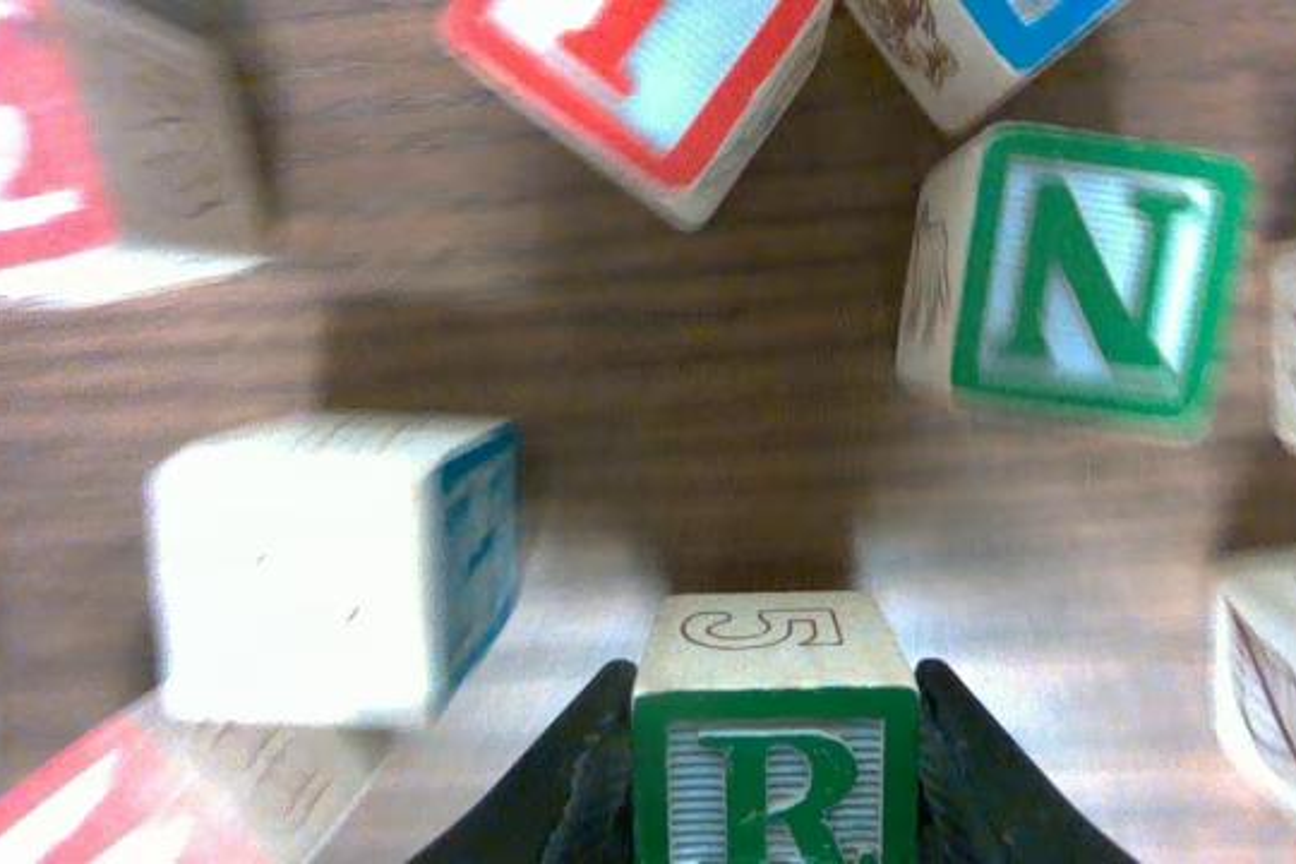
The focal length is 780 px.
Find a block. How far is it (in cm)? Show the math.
Position in the image: (774, 687)
Endpoints: (632, 728), (918, 728)
Apparent span = 918 - 632 = 286 px
Real span ≈ 2.8 cm
Depth = focal length · real span / apparent span = 780 · 2.8 / 286 = 7.6 cm
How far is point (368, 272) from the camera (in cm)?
11.3
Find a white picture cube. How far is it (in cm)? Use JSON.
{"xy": [123, 188], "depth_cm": 8.4}
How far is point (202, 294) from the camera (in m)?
0.11
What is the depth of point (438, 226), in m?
0.11
